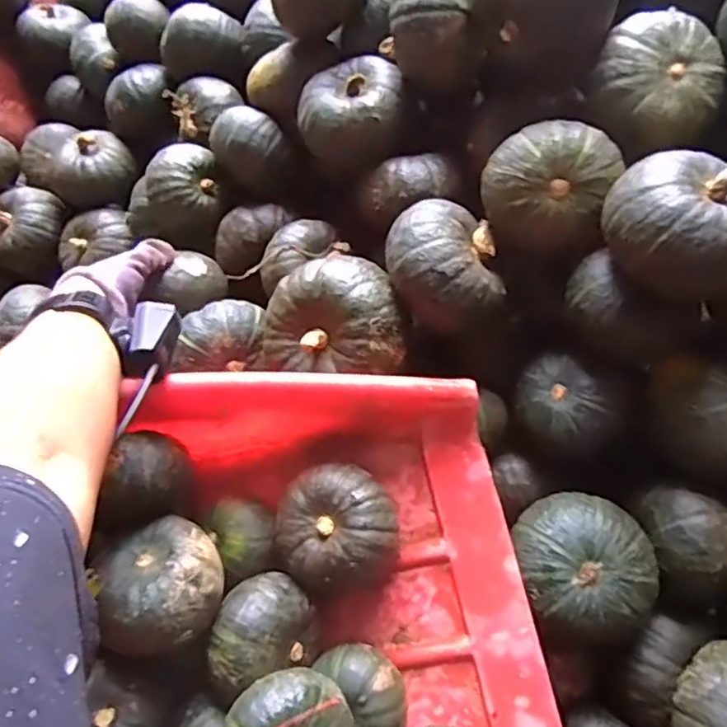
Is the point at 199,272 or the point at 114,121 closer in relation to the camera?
the point at 199,272

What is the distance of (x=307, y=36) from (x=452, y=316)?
0.336 m

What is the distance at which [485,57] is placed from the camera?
1.659 feet

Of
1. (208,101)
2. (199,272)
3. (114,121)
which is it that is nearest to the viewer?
(199,272)

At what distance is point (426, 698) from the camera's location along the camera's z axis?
0.476 metres

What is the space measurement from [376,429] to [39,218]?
51.6cm

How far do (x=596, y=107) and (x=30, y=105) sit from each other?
737 millimetres

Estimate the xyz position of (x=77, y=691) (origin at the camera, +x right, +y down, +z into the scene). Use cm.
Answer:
(-11.3, 13.0, 24.2)

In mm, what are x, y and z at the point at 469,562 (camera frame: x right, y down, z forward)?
(84, 157, 483)

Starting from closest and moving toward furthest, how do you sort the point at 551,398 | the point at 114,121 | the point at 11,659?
the point at 11,659 < the point at 551,398 < the point at 114,121

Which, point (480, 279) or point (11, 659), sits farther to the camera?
point (480, 279)

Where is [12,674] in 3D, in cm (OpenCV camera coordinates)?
(-12.4, 11.0, 21.7)

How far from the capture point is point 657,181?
1.365ft

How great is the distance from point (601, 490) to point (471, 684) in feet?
0.618

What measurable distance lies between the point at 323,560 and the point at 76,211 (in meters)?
0.548

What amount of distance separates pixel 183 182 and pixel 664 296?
46.7cm

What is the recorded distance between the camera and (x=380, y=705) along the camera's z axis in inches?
17.39

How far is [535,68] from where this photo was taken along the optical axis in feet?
1.598

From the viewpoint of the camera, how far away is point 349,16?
0.586 metres

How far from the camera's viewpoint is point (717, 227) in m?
0.396

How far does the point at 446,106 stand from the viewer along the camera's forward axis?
1.797 ft

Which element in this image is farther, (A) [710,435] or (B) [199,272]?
(B) [199,272]

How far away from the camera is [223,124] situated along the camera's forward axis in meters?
0.618
